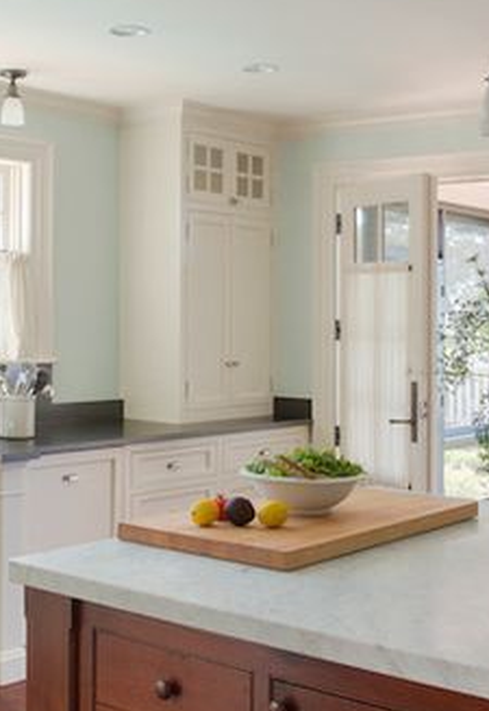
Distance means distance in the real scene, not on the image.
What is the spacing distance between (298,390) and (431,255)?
106cm

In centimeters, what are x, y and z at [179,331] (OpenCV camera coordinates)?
(-33, -12, 548)

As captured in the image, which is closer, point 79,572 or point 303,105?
point 79,572

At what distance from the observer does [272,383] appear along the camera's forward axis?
606cm

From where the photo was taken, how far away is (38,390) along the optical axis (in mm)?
5315

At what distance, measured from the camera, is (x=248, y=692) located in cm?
193

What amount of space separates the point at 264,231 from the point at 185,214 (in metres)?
0.62

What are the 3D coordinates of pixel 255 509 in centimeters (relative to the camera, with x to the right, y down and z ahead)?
(2, 35, 251)

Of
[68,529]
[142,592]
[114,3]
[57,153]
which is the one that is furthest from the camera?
[57,153]

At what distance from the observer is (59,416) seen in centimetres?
542

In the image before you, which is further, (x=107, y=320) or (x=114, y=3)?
(x=107, y=320)

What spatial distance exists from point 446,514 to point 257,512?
0.50 m

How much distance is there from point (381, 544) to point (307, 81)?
306 centimetres

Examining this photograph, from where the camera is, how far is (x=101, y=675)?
2.17 metres

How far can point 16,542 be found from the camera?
4306 mm

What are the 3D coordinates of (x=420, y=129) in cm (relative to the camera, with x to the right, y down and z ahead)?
(88, -113, 559)

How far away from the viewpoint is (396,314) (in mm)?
5578

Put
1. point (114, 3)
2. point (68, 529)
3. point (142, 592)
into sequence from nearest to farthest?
point (142, 592)
point (114, 3)
point (68, 529)

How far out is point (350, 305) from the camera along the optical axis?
577 cm

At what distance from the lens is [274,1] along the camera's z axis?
3816 mm

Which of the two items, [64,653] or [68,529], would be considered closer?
[64,653]

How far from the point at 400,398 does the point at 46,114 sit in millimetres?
2238

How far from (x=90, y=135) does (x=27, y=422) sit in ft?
5.20
